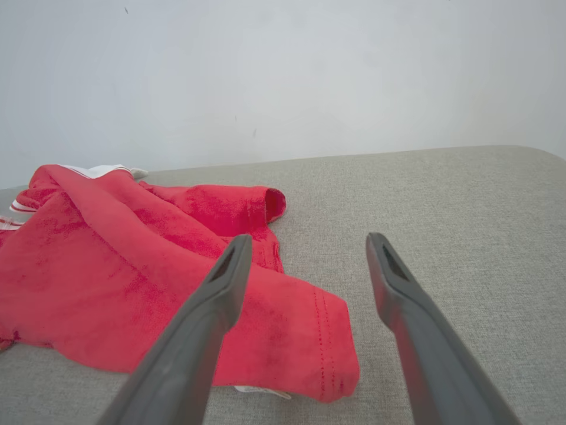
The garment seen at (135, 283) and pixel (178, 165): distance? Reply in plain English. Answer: Close to 50.1 cm.
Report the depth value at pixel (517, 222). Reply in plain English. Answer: Its depth is about 24.2 cm.
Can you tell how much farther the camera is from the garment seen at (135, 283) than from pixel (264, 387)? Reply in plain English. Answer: The garment seen at (135, 283) is 10.5 cm farther back.
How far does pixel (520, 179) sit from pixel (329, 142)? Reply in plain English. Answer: roughly 37.9 cm
